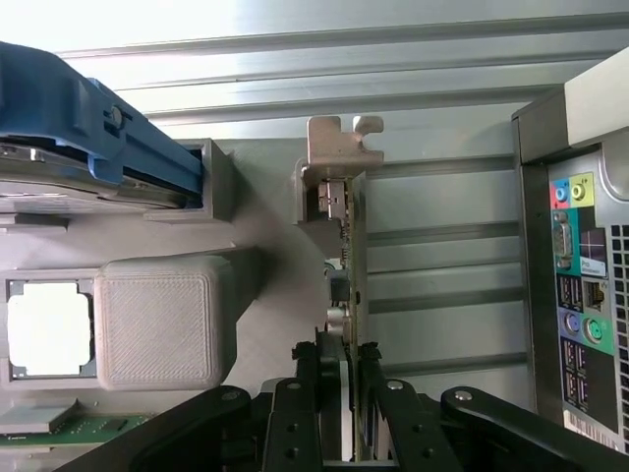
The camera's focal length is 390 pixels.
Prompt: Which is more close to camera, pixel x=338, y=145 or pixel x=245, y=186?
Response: pixel x=338, y=145

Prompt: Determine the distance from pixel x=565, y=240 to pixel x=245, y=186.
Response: approx. 17.5 centimetres

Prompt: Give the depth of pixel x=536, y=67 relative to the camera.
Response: approx. 22.8 centimetres

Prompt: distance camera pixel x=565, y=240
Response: approx. 20.1 centimetres

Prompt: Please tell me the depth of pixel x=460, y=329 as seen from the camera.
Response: approx. 23.0 centimetres

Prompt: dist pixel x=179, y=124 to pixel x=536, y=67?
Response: approx. 21.5 centimetres

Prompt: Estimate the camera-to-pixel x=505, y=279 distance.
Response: approx. 23.0 centimetres

